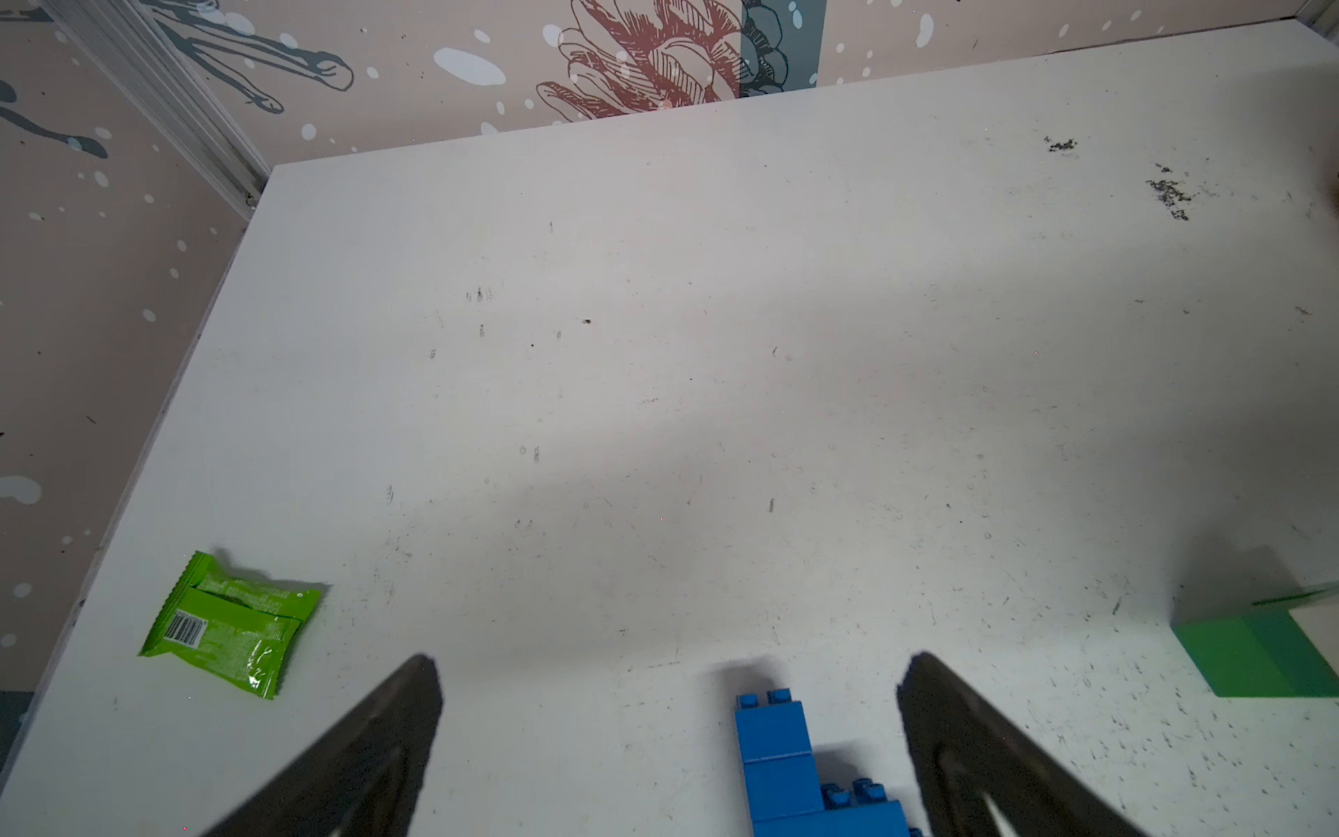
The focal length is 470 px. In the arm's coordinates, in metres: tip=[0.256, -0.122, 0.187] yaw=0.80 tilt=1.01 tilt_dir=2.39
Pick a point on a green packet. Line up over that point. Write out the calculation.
Green packet: pixel (230, 623)
Spot straight below the gripper: (679, 698)
Offset right in the image ≈ -0.252 m
Offset up in the image ≈ 0.036 m
Image right, in the arm's axes = (cos(yaw), sin(yaw)) = (cos(0.80), sin(0.80)) = (0.697, 0.717)
Image up, in the arm's axes = (-sin(yaw), cos(yaw)) = (-0.717, 0.697)
Move = offset right * image right + offset up * image up = -0.252 * (0.697, 0.717) + 0.036 * (-0.717, 0.697) = (-0.201, -0.156) m
Target = tip + move = (0.256, -0.122) + (-0.201, -0.156) = (0.055, -0.278) m
Distance to move = sqrt((-0.201)^2 + (-0.156)^2) = 0.254 m
Lined up before the move (within 0.02 m)? 0.254 >= 0.02, so no
